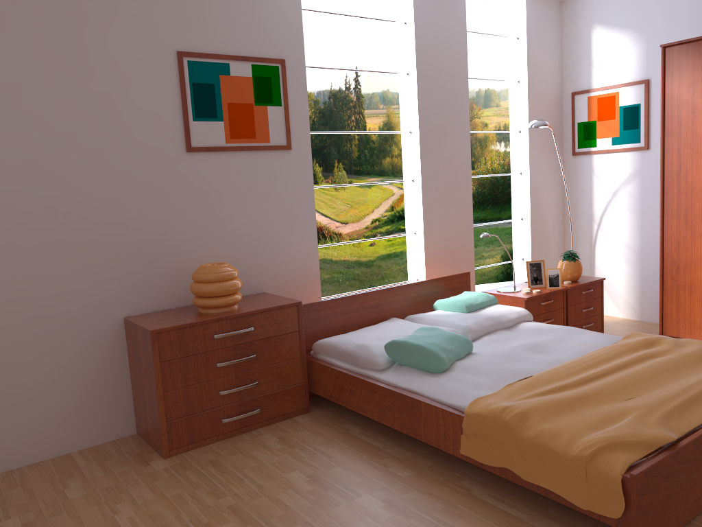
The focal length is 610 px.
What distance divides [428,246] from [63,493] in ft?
8.89

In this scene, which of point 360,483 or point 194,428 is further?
point 194,428

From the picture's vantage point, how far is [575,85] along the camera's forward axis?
5.01 m

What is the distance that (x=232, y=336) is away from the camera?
9.90ft

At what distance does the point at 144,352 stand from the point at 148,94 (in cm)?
130

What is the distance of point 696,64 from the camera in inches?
150

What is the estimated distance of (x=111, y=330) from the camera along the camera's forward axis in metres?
3.06

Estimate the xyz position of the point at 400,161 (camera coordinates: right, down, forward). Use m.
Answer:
(0.53, -1.09, 6.53)

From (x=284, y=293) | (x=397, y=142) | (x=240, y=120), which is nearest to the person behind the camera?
(x=240, y=120)

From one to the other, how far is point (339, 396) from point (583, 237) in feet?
9.77

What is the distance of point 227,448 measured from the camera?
293cm

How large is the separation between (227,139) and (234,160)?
12 centimetres

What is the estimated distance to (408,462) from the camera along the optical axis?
2.66 meters

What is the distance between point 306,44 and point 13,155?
378cm

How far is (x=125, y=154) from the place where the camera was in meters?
3.04

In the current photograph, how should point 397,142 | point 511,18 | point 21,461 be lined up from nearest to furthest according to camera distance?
point 21,461 < point 511,18 < point 397,142

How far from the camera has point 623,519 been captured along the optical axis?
1.91 meters

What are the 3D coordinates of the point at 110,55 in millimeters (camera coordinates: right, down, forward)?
(-1175, -1011, 2963)

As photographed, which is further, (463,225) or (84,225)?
(463,225)

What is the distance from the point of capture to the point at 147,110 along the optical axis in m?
3.09

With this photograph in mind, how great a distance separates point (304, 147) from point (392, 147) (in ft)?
9.73

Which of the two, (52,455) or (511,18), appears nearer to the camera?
(52,455)

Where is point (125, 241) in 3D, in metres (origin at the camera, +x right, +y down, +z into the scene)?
(-1.14, -0.11, 3.07)
